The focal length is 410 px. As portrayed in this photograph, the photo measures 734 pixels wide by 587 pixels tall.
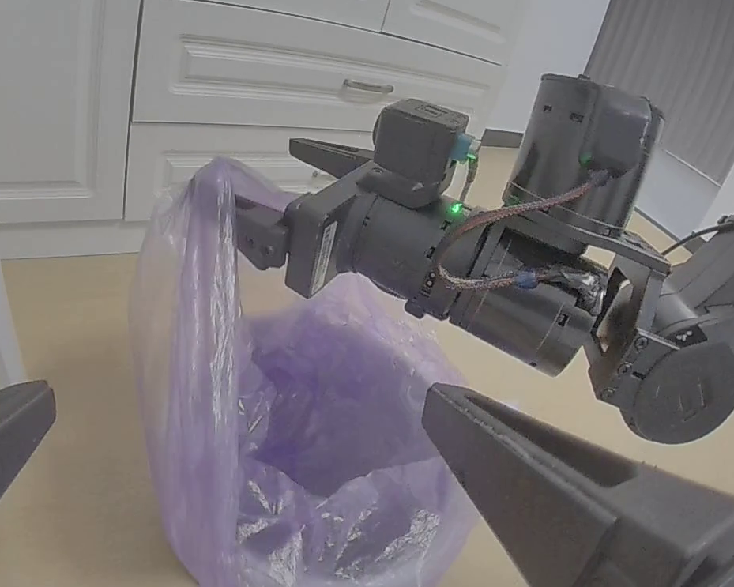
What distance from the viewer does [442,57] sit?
72.2 centimetres

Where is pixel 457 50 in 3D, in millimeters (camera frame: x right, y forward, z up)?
(206, 737, 461)

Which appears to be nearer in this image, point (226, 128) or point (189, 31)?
point (189, 31)

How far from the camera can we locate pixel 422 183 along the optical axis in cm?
20.4

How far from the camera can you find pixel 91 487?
14.84 inches

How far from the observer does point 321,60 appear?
57.7cm

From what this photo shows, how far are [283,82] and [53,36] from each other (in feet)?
1.139

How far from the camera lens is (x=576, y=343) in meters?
0.202

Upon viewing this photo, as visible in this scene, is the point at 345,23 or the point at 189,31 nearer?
the point at 189,31

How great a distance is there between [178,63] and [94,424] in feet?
1.609

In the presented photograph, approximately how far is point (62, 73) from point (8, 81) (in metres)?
0.074

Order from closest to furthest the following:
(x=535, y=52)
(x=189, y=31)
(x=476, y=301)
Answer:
(x=476, y=301)
(x=189, y=31)
(x=535, y=52)

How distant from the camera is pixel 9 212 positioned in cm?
44.6

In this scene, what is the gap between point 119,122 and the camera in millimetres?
460

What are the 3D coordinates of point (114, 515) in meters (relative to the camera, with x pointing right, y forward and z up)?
(-0.245, 0.371, -0.256)

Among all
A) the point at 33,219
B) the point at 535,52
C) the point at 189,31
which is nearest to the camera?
the point at 189,31

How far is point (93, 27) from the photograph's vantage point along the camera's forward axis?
1.149 ft

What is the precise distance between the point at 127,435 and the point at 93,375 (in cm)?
9.9

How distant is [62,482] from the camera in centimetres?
36.3

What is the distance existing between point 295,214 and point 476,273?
0.300 feet

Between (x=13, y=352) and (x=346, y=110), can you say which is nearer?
(x=13, y=352)

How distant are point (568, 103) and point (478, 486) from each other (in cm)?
16.0

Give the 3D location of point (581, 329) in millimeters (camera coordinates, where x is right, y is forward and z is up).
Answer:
(103, 200, -21)
